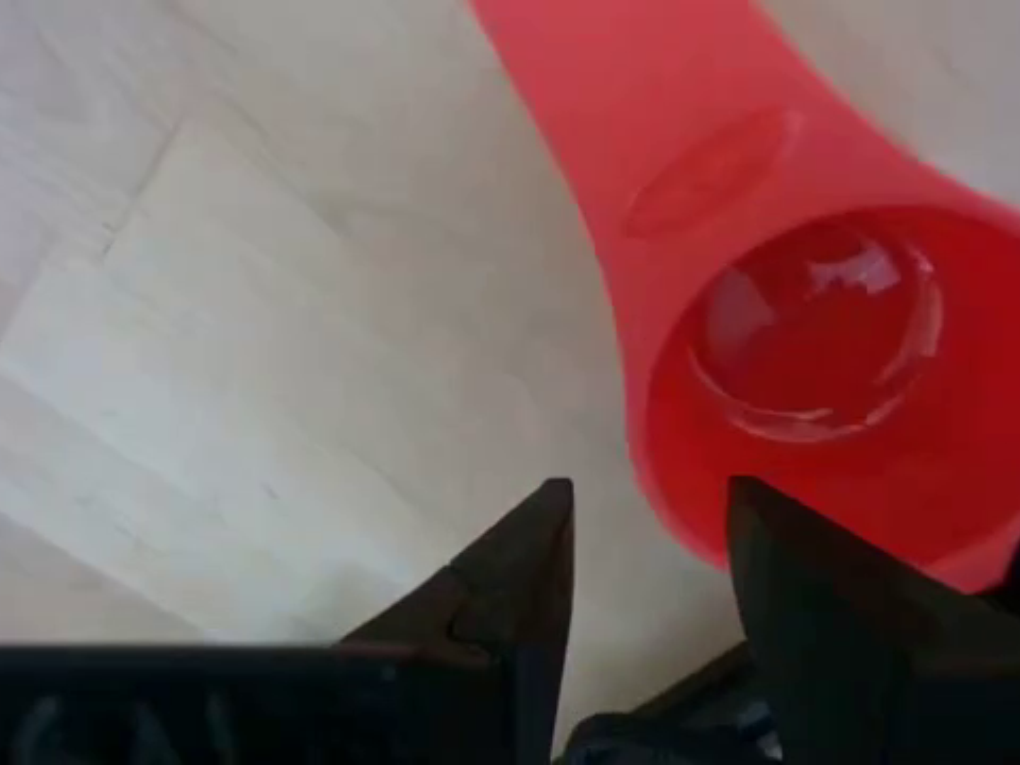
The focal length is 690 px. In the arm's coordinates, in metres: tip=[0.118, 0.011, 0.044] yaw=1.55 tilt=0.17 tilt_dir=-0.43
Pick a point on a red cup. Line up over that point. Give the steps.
Red cup: at (876, 362)
Where the gripper would land: (645, 355)
Gap right in the image ≈ 0.047 m
Gap up in the image ≈ 0.004 m
Image right, in the arm's axes = (cos(yaw), sin(yaw)) = (cos(1.55), sin(1.55)) = (0.021, 1.000)
Image up, in the arm's axes = (-sin(yaw), cos(yaw)) = (-1.000, 0.021)
Move = gap right · image right + gap up · image up = 0.047 · (0.021, 1.000) + 0.004 · (-1.000, 0.021) = (-0.003, 0.047) m
Target = tip + move = (0.118, 0.011) + (-0.003, 0.047) = (0.115, 0.058) m
Distance to move = √((-0.003)² + 0.047²) = 0.047 m
Already lined up (within 0.02 m)? 0.047 ≥ 0.02, so no
